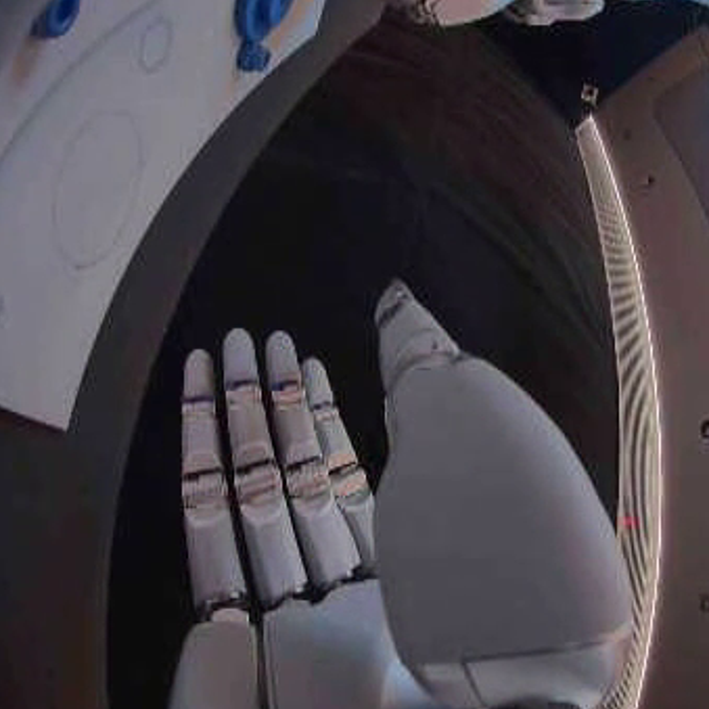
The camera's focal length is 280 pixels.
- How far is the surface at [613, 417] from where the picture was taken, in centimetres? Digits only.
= 114.5
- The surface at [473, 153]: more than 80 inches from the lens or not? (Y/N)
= N.
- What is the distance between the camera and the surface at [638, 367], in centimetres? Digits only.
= 114.0
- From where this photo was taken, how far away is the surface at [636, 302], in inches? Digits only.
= 48.1
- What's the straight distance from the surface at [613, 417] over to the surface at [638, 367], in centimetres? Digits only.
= 33.6
